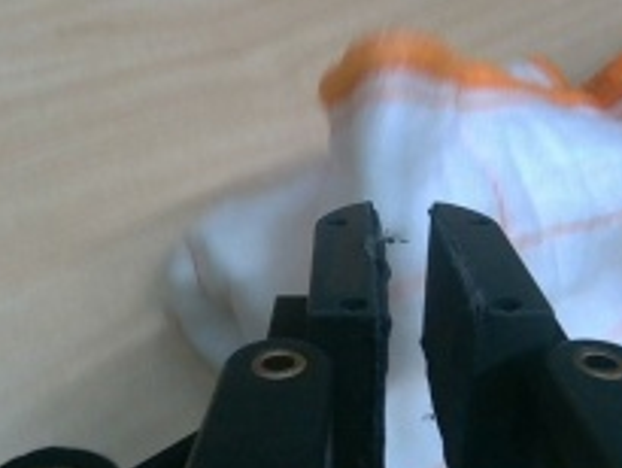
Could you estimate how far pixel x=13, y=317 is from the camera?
Approximately 155 mm
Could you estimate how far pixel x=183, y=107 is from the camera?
Approximately 201 mm
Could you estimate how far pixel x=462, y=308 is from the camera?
Approximately 82 mm
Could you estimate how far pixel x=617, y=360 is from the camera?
Approximately 70 mm
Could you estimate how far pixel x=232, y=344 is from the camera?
Approximately 155 mm
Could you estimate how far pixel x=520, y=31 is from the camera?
Approximately 256 mm
